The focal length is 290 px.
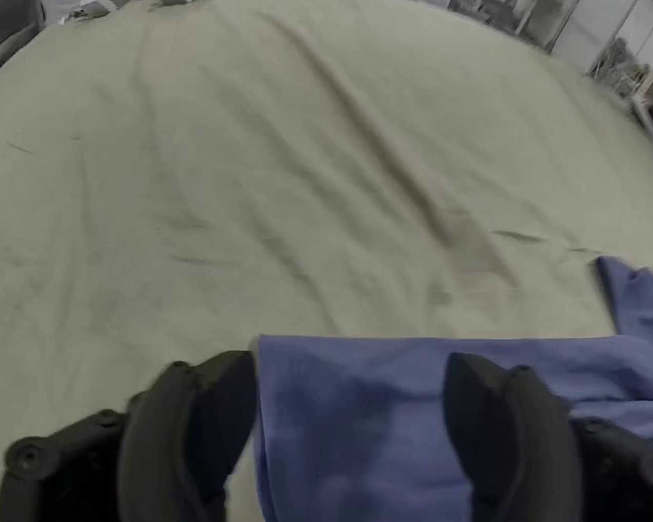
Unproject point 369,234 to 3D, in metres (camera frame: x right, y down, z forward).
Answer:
(0.028, -0.017, 0.186)

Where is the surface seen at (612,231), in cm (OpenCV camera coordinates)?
(33.2, -2.4, 23.0)

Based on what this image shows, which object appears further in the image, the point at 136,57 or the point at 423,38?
the point at 423,38

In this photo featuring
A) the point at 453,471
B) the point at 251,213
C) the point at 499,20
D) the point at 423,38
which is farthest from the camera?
the point at 499,20

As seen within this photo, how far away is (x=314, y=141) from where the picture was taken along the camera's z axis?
22.1 centimetres

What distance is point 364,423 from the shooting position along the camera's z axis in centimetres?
12.8

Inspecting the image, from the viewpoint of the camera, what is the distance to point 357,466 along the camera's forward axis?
0.12m

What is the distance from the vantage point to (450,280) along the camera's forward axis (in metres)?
0.18

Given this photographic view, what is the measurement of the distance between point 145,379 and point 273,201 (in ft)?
0.44

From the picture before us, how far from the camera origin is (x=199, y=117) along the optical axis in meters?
0.22

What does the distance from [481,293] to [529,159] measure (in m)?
0.20

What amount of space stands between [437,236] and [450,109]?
182mm

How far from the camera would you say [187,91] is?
0.24 meters

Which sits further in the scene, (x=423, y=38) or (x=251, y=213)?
(x=423, y=38)

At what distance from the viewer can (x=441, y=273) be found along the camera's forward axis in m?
0.18

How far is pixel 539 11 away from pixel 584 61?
1.54 m

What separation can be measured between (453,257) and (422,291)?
0.04m

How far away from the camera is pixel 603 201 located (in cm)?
25.2

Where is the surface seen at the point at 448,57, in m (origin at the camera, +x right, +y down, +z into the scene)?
(0.188, -0.319, 0.357)

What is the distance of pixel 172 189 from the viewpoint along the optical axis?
18.6 centimetres

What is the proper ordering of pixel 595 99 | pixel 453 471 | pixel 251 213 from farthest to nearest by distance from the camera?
pixel 595 99
pixel 251 213
pixel 453 471

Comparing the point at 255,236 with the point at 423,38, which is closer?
the point at 255,236

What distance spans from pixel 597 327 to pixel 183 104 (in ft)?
1.38
